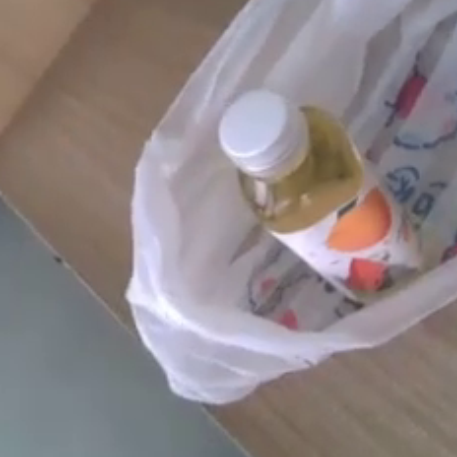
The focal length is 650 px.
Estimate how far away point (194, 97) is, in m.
0.477
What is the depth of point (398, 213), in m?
0.368
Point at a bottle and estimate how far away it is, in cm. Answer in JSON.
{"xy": [322, 207], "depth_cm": 32.2}
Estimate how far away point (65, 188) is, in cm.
66.0
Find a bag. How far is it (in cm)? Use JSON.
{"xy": [414, 30], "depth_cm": 47.3}
